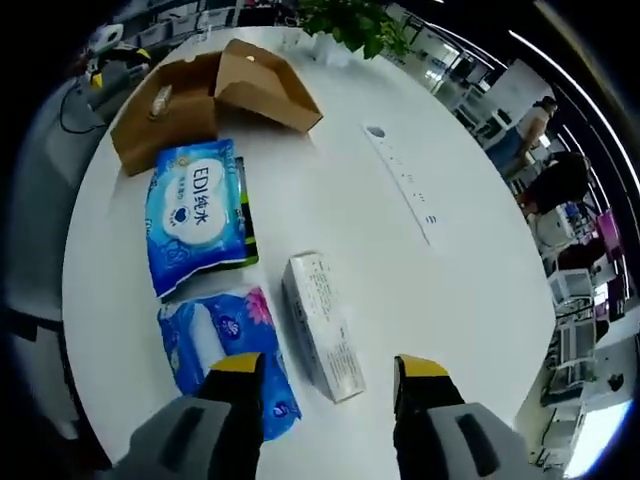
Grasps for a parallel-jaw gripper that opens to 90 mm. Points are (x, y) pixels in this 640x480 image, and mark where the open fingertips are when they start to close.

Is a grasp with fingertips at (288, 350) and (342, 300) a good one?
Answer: Yes

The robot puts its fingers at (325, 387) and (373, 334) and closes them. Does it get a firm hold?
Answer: No

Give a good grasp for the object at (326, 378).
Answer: [[282, 339], [352, 318]]

